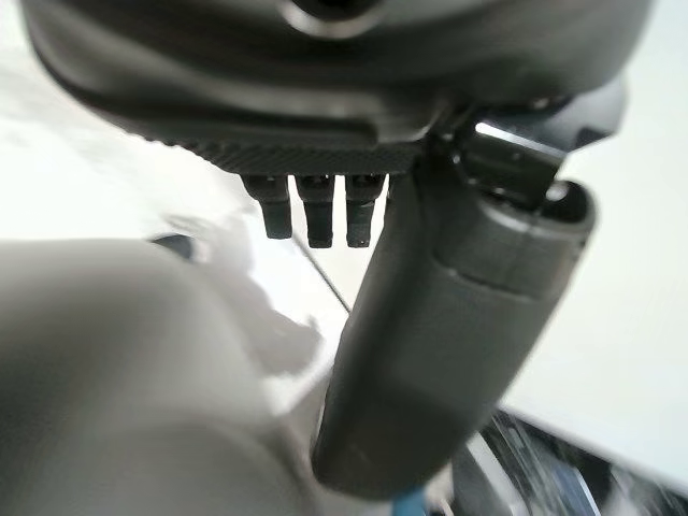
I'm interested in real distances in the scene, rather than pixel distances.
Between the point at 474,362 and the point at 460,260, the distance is 1.0 inches.
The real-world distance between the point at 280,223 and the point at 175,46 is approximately 4.3 inches.
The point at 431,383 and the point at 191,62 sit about 3.0 inches from each other.
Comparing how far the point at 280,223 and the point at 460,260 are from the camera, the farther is the point at 280,223.
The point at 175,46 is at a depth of 1.8 inches.
